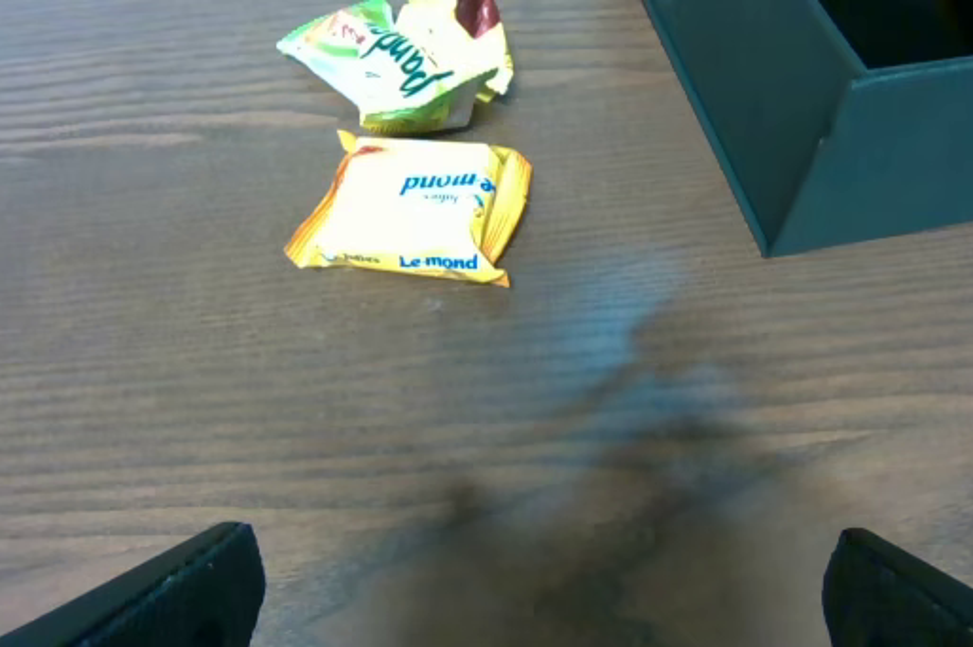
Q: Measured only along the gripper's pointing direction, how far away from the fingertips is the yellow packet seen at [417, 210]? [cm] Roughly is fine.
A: 14 cm
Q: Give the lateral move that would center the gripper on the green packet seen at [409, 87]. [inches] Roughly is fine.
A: left 2 in
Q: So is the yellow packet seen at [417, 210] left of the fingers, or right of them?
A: left
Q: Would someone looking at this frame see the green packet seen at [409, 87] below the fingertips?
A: no
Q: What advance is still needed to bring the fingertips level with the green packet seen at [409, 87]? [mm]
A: 184 mm
